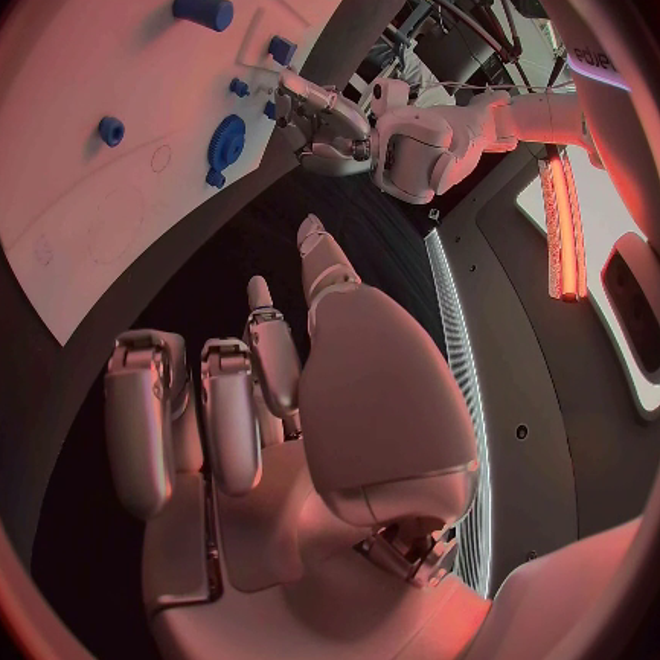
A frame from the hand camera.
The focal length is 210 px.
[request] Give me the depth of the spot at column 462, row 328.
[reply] 168.1 centimeters.
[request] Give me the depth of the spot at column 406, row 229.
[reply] 215.4 centimeters.
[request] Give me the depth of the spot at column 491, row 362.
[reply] 135.0 centimeters.
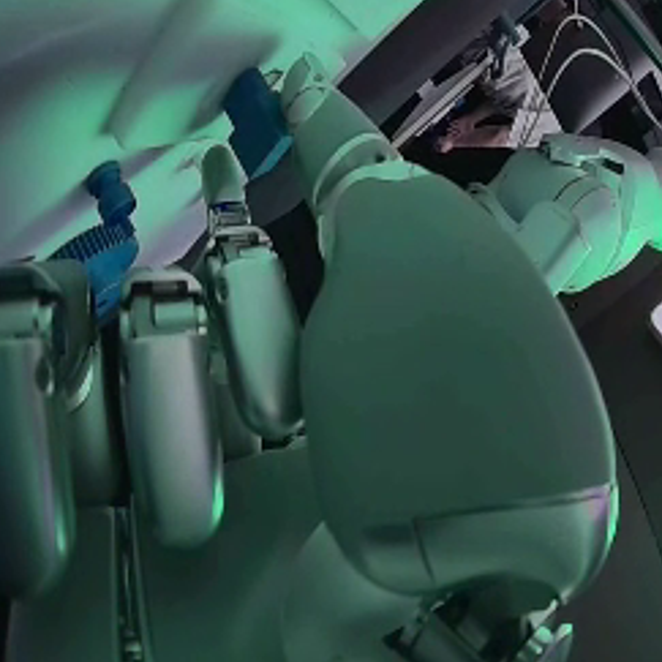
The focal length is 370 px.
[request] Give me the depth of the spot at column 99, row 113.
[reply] 8.2 centimeters.
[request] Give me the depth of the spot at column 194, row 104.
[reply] 10.4 centimeters.
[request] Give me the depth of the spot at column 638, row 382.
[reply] 175.5 centimeters.
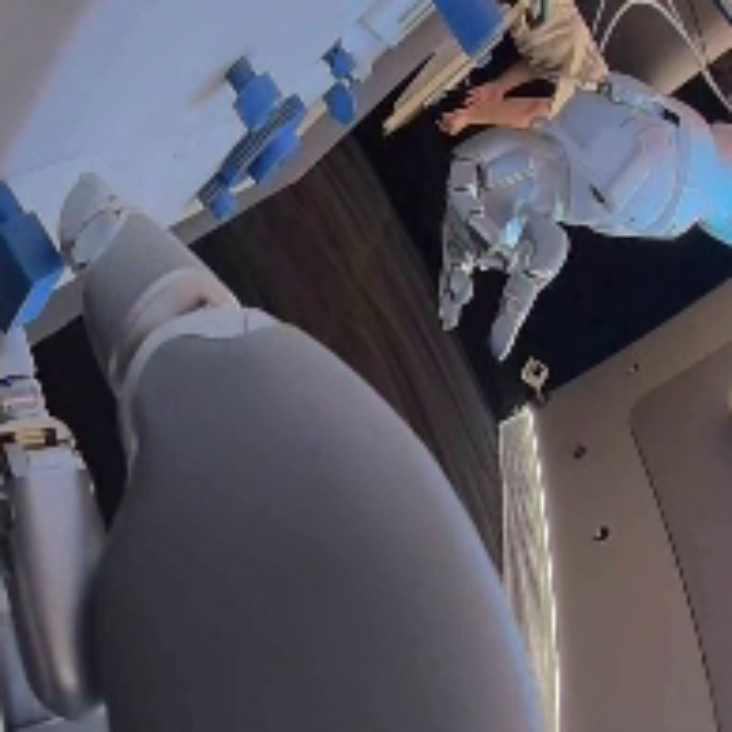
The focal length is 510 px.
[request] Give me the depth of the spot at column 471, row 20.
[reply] 15.4 centimeters.
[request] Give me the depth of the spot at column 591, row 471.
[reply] 254.1 centimeters.
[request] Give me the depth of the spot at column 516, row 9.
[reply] 161.4 centimeters.
